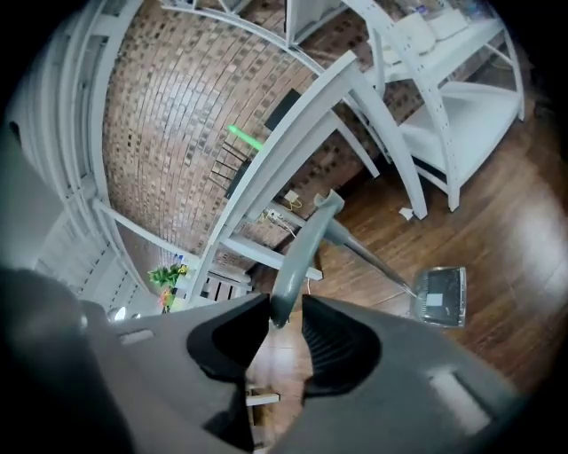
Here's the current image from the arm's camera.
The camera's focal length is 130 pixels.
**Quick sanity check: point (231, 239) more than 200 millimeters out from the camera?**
Yes

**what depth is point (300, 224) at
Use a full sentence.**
In this image, the depth of point (300, 224) is roughly 1185 millimeters.

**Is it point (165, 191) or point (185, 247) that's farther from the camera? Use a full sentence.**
Of the pair point (165, 191) and point (185, 247), the one farther out is point (185, 247).

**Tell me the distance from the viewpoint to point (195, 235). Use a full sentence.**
From the viewpoint of this photo, point (195, 235) is 1411 millimeters away.

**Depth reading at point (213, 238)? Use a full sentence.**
From where the picture was taken, point (213, 238) is about 542 millimeters away.

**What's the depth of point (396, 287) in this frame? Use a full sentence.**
As far as I can tell, point (396, 287) is 487 millimeters from the camera.

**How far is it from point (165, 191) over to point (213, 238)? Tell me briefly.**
distance from point (165, 191) to point (213, 238) is roughly 1009 millimeters

